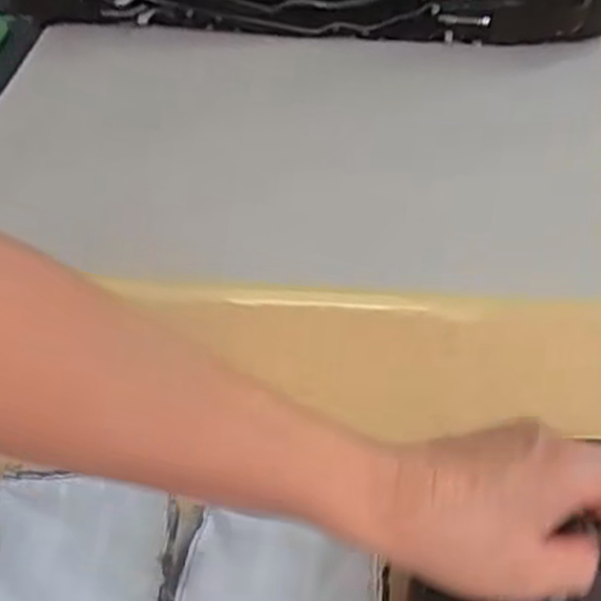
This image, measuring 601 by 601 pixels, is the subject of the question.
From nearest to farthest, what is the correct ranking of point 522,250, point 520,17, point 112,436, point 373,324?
point 112,436
point 373,324
point 520,17
point 522,250

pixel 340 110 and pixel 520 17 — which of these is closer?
pixel 520 17

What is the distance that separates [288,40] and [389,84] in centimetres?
10.0

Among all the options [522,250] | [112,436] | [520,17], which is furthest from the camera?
[522,250]

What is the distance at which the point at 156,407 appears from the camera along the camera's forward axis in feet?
1.063

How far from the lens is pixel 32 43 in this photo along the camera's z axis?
2.920ft

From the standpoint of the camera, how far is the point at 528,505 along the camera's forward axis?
33.1cm

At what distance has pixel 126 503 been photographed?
49.1cm

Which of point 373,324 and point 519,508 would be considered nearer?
point 519,508

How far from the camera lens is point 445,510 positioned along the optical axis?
32.7 cm

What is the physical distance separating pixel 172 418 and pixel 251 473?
0.120ft

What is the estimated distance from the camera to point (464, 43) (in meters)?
0.791

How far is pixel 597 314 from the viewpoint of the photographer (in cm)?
57.1

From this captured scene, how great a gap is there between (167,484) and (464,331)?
0.968 feet

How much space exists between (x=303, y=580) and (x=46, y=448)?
173 mm

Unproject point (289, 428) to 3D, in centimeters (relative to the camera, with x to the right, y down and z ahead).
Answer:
(-0.4, 4.9, 33.5)

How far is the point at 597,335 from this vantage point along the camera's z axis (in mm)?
560

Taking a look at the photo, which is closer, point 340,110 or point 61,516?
point 61,516

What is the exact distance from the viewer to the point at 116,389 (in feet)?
1.055

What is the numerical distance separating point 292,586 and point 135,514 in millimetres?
97

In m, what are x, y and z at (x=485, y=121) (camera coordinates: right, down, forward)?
(0.168, -0.161, 0.804)

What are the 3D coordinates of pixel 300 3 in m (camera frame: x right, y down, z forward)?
(0.002, -0.262, 0.816)

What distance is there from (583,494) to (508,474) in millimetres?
38
